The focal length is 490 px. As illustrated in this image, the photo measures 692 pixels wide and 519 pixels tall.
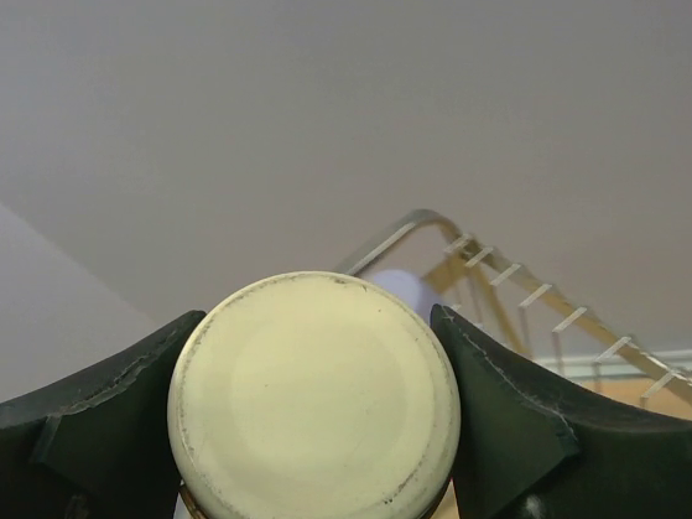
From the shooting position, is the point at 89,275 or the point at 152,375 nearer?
the point at 152,375

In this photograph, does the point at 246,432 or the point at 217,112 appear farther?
the point at 217,112

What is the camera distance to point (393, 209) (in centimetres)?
56.2

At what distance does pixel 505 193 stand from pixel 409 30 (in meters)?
0.196

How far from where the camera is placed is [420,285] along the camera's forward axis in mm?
287

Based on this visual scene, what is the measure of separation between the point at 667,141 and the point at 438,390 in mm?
427

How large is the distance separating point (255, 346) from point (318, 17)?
371mm

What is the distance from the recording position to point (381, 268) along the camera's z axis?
38.5cm

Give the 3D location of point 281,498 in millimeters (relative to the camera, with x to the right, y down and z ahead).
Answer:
(-13, 48, 98)

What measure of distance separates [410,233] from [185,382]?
0.292 metres

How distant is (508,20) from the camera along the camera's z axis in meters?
0.382

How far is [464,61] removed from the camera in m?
0.414

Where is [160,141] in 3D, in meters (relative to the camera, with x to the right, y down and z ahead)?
(-0.215, -0.136, 0.559)

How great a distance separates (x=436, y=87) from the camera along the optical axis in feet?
1.435

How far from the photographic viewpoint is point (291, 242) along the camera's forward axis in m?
0.648

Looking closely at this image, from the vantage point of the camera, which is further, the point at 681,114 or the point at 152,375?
the point at 681,114

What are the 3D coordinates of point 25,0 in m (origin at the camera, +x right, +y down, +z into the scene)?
(-0.309, -0.249, 0.458)

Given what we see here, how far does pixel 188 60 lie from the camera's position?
18.41 inches

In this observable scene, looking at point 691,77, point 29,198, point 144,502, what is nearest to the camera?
point 144,502

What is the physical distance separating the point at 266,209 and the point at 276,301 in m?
0.499

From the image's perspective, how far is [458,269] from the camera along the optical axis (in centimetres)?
41.1

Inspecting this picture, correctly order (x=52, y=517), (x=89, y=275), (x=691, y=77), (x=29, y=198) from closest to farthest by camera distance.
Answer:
(x=52, y=517) → (x=691, y=77) → (x=29, y=198) → (x=89, y=275)
